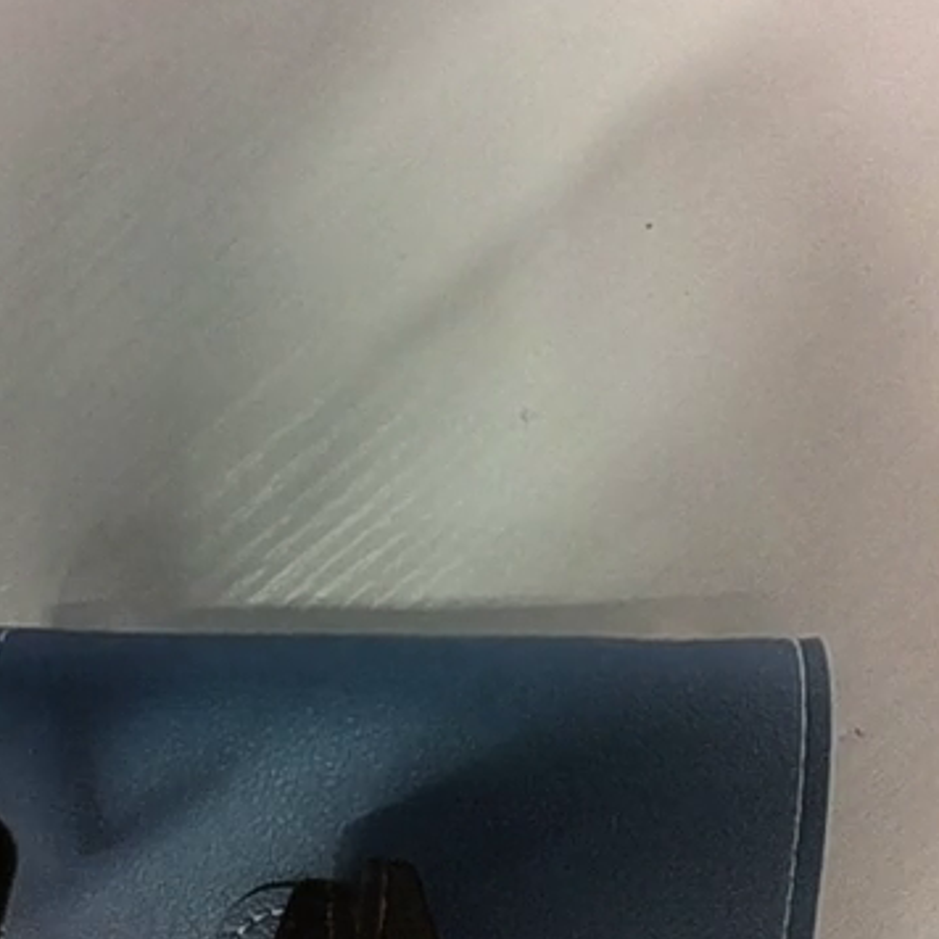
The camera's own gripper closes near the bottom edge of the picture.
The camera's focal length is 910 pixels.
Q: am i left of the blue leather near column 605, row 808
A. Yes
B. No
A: A. Yes
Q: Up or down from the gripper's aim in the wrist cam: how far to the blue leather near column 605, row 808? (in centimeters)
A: 1.6 centimetres up
